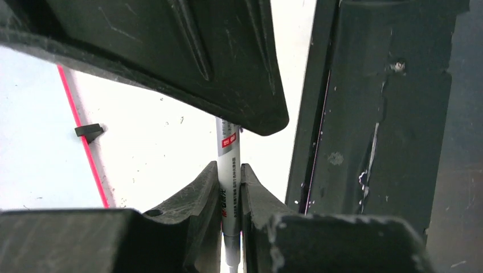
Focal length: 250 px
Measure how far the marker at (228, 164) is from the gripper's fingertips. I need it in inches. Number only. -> 1.7
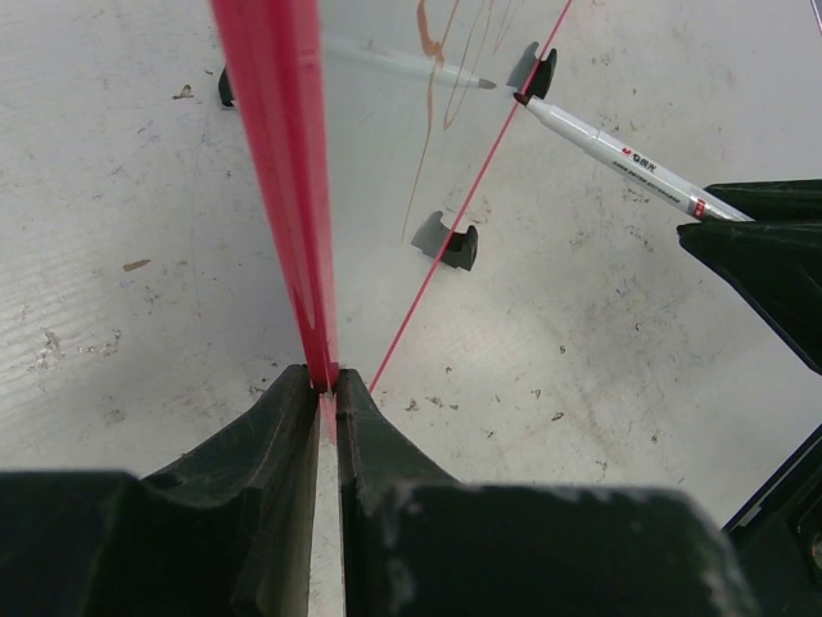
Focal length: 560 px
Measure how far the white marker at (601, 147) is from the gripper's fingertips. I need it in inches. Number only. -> 5.8
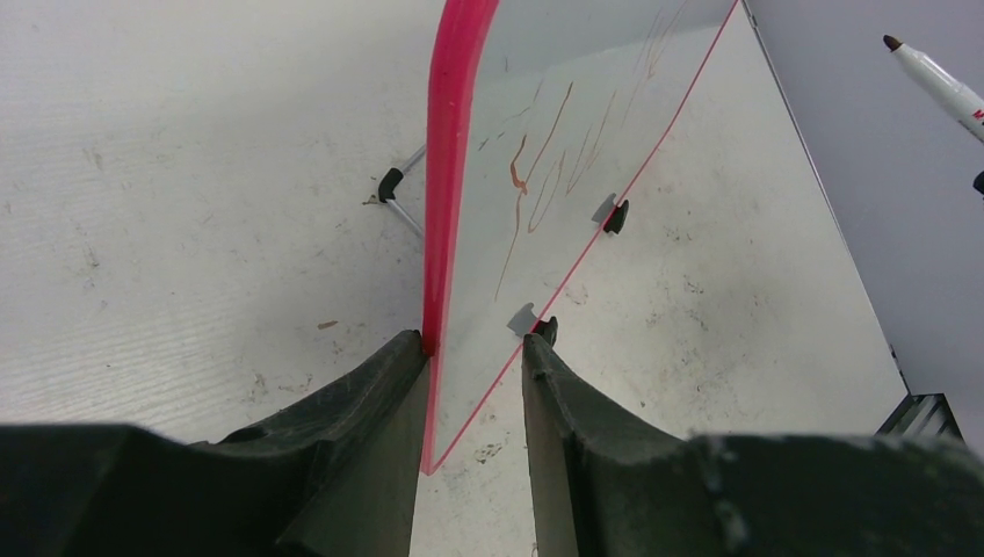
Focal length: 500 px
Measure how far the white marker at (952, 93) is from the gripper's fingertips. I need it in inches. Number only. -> 8.2
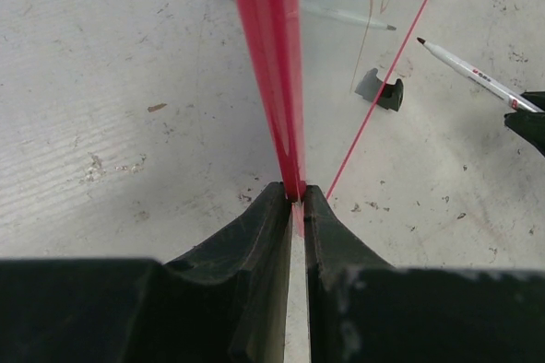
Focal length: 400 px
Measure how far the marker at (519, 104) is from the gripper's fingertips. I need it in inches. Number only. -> 8.4
